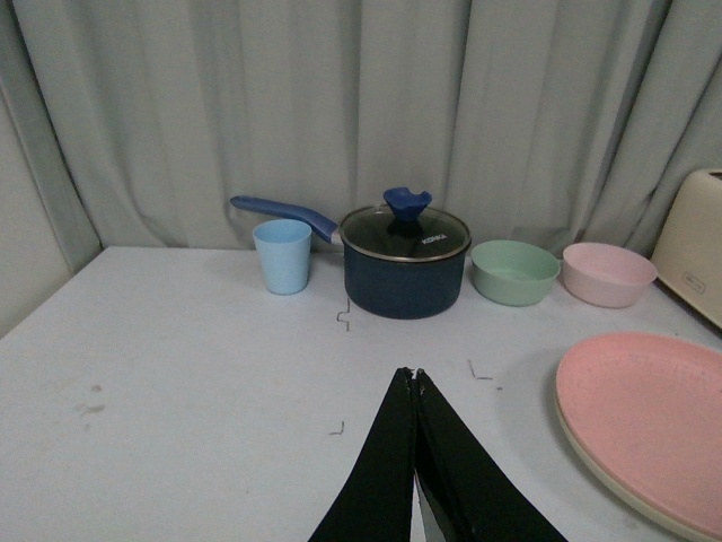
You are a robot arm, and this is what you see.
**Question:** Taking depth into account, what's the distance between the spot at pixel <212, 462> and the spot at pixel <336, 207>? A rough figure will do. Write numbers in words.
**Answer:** thirty-eight centimetres

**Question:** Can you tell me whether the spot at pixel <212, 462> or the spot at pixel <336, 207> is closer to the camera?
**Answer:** the spot at pixel <212, 462>

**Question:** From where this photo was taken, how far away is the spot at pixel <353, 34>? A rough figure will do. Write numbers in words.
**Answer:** fifty-four centimetres

